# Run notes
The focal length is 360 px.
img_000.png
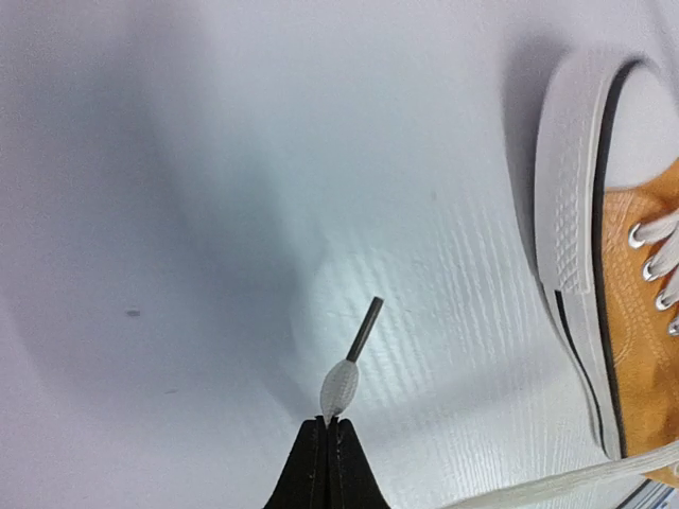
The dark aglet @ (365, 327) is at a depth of twelve centimetres.
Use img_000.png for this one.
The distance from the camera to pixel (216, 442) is twelve centimetres.
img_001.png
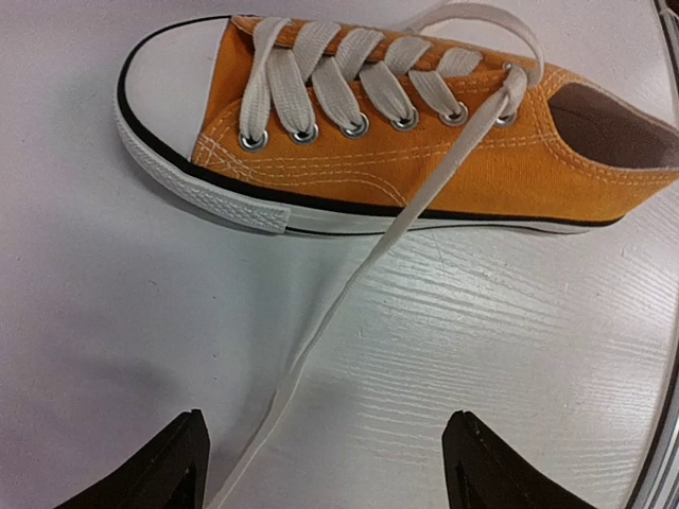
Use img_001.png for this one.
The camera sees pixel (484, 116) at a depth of ten centimetres.
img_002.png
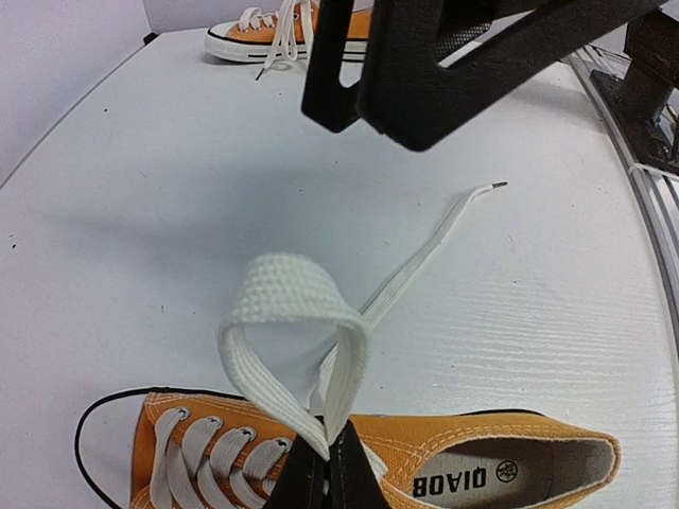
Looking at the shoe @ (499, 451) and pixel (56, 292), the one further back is pixel (56, 292).
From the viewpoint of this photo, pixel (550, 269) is twenty-two centimetres away.
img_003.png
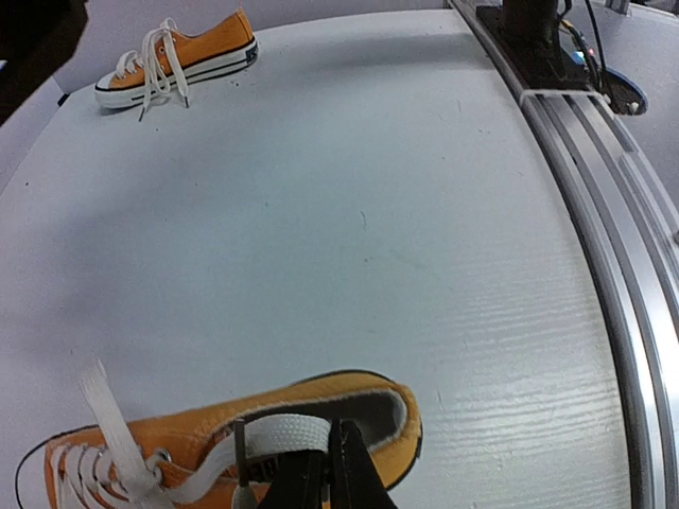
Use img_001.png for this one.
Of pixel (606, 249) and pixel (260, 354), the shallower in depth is pixel (260, 354).
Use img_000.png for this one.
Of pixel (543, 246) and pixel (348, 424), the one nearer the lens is pixel (348, 424).
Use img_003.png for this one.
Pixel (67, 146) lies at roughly forty-one centimetres from the camera.
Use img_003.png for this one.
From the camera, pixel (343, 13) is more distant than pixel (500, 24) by fourteen centimetres.
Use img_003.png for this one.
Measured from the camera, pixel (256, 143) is thirty-one centimetres away.
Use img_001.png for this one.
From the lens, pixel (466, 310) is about sixteen centimetres away.
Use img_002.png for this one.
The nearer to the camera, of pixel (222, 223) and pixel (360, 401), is pixel (360, 401).
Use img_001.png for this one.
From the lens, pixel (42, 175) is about fourteen centimetres away.
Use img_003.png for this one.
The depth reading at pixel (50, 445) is fourteen centimetres.
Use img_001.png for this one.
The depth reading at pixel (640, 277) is seventeen centimetres.
